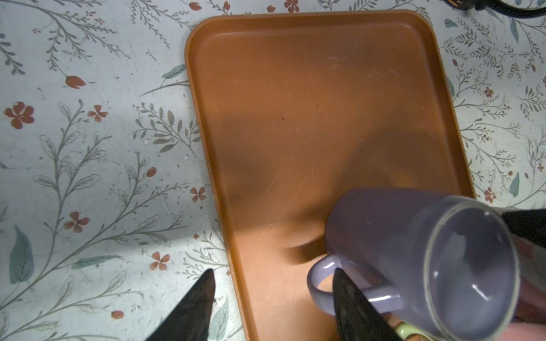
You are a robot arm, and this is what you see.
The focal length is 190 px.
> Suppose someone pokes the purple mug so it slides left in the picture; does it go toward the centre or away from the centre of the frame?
toward the centre
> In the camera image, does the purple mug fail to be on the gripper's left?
yes
